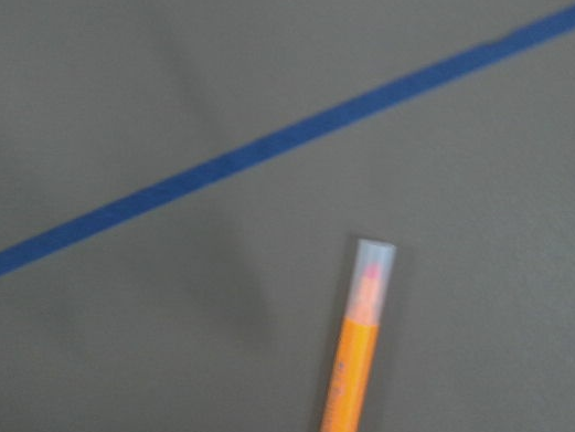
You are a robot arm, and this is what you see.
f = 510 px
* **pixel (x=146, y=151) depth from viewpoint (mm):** 213
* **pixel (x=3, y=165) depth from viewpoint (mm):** 214
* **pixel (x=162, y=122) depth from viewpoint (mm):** 211
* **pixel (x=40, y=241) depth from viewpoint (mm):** 217
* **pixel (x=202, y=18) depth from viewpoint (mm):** 206
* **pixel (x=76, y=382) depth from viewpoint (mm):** 223
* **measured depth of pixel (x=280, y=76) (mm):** 209
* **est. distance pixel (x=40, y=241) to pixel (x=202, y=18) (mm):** 114
